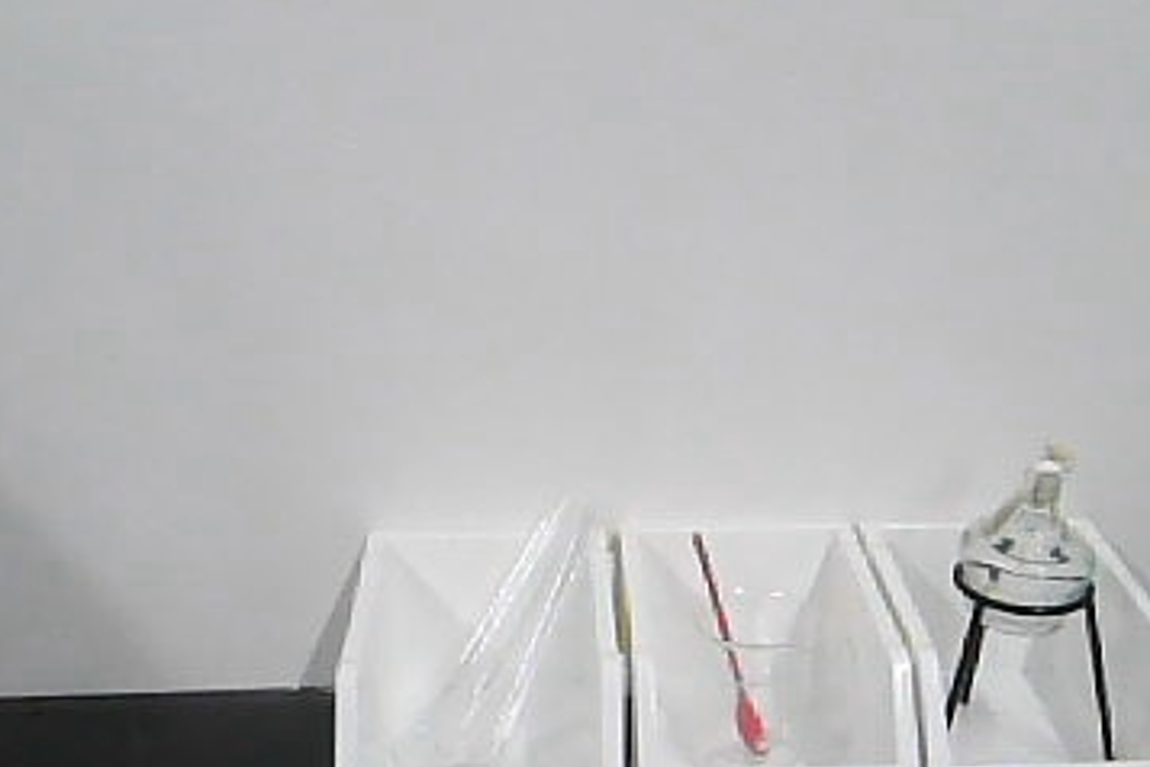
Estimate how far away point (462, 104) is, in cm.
92.2
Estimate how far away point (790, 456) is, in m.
1.02
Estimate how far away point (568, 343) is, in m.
0.99
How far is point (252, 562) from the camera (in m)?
1.03
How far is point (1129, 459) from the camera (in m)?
1.04
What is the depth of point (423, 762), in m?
0.96
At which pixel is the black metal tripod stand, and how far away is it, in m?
(964, 671), 1.056 m
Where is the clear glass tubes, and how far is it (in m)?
(494, 630), 1.027 m
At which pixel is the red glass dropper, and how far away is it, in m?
(748, 713), 0.988 m
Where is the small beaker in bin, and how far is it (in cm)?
(755, 681), 101.2 cm
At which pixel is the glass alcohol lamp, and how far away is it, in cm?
(1029, 539), 91.6 cm
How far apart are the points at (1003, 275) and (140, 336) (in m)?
0.53
